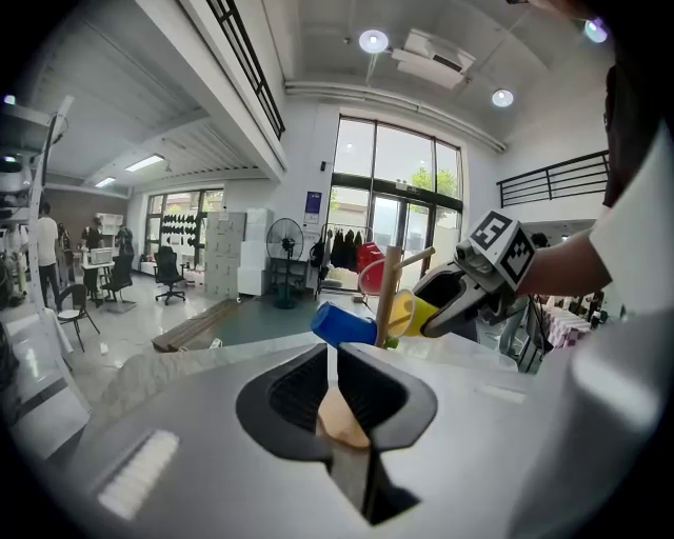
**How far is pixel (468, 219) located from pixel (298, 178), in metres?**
Roughly 4.243 metres.

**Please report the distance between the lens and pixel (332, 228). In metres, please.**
Pixel (332, 228) sits about 3.199 metres away.

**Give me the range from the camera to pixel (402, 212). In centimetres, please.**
Approximately 350.7 centimetres.

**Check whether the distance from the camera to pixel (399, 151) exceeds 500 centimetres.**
no

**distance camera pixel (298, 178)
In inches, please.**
Somewhere near 120.8 inches.

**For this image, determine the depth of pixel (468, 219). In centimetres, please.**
Somewhere near 325.0 centimetres.

